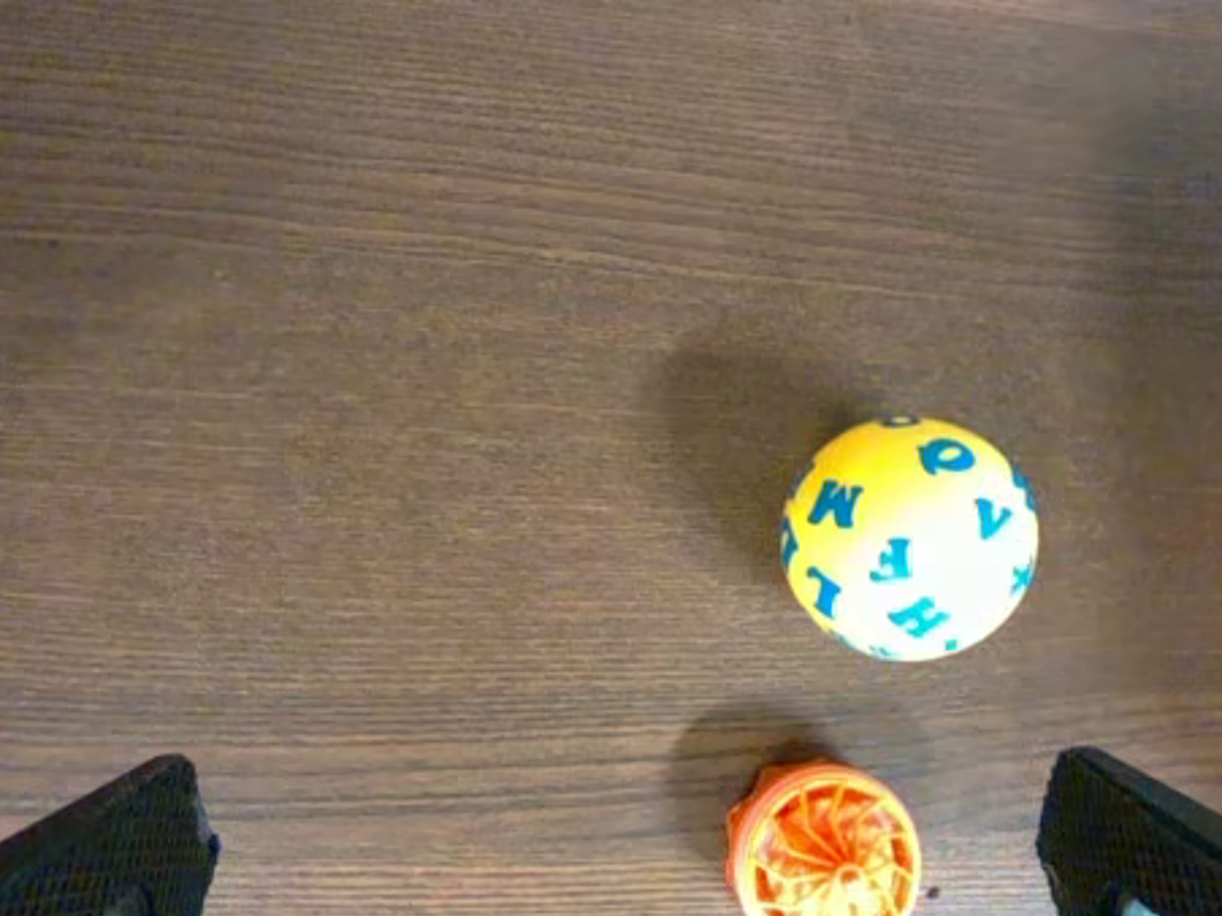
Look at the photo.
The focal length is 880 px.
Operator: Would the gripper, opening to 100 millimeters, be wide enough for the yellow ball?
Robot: yes
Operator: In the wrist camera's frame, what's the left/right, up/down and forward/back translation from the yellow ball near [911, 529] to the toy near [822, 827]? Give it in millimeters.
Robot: left: 16 millimeters, down: 82 millimeters, forward: 27 millimeters
